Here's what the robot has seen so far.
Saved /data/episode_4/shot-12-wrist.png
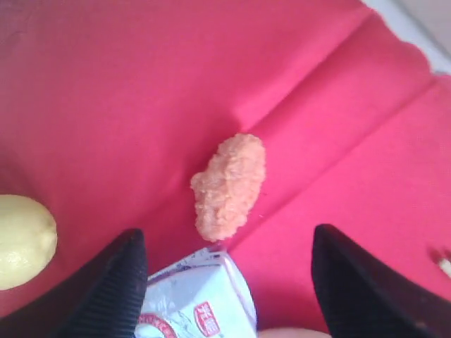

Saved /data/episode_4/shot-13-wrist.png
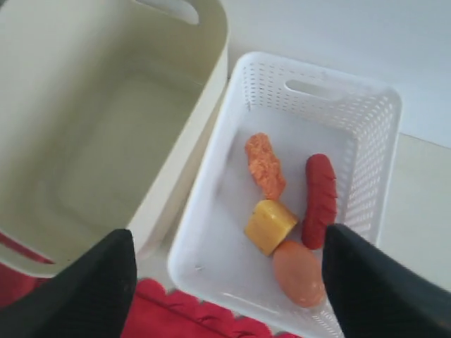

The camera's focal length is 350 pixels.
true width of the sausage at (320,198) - 0.03 meters
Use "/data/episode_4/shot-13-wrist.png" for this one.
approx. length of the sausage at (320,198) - 0.09 meters
